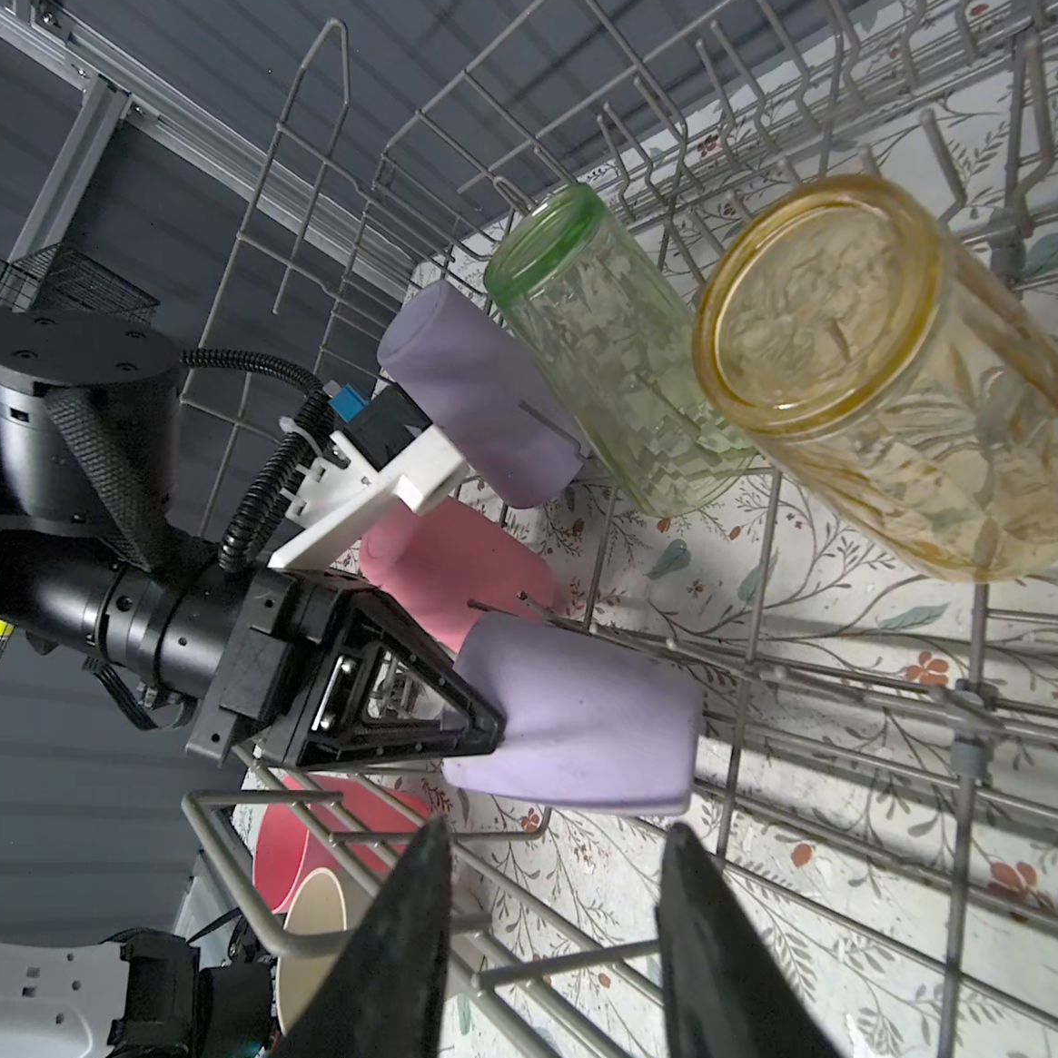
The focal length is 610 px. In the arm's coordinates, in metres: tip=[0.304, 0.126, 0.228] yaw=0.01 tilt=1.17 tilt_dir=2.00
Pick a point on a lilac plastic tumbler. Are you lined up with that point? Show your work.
Lilac plastic tumbler: at (600, 710)
Where the gripper would land if it went straight down: (937, 880)
Offset right in the image ~ -0.094 m
Offset up in the image ~ 0.057 m
Image right, in the arm's axes = (cos(yaw), sin(yaw)) = (cos(0.01), sin(0.01)) = (1.000, 0.010)
Image up, in the arm's axes = (-sin(yaw), cos(yaw)) = (-0.010, 1.000)
Move = offset right * image right + offset up * image up = -0.094 * (1.000, 0.010) + 0.057 * (-0.010, 1.000) = (-0.095, 0.056) m
Target = tip + move = (0.304, 0.126) + (-0.095, 0.056) = (0.209, 0.182) m
Distance to move = sqrt((-0.095)**2 + 0.056**2) = 0.110 m
Lined up (within 0.02 m)? 0.110 >= 0.02, so no
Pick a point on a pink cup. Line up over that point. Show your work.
Pink cup: at (443, 558)
Where the gripper would land if it went straight down: (937, 880)
Offset right in the image ~ -0.177 m
Offset up in the image ~ 0.140 m
Image right, in the arm's axes = (cos(yaw), sin(yaw)) = (cos(0.01), sin(0.01)) = (1.000, 0.010)
Image up, in the arm's axes = (-sin(yaw), cos(yaw)) = (-0.010, 1.000)
Move = offset right * image right + offset up * image up = -0.177 * (1.000, 0.010) + 0.140 * (-0.010, 1.000) = (-0.178, 0.138) m
Target = tip + move = (0.304, 0.126) + (-0.178, 0.138) = (0.126, 0.264) m
Distance to move = sqrt((-0.178)**2 + 0.138**2) = 0.225 m
Lined up already (within 0.02 m)? 0.225 >= 0.02, so no
